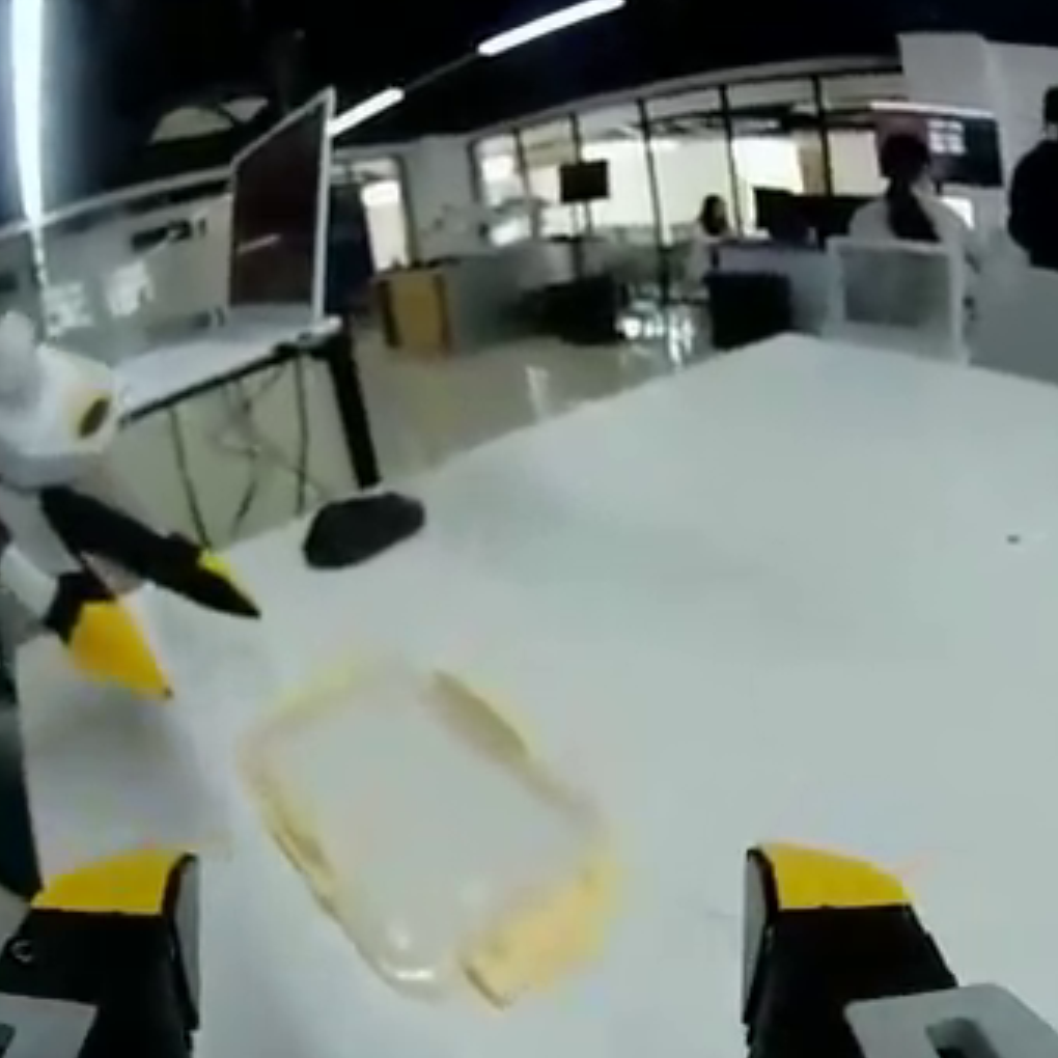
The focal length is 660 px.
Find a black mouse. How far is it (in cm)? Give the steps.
Position in the image: (353, 527)
Opposite edges: (307, 542), (425, 515)
Size in pixels = sqrt((425 - 307)**2 + (542 - 515)**2) = 121 px
Real size ~ 9.6 cm
Depth = focal length * real size / size in pixels = 660 * 9.6 / 121 = 52.4 cm
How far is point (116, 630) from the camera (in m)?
0.256
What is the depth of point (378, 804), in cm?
27.5
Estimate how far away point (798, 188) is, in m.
4.266
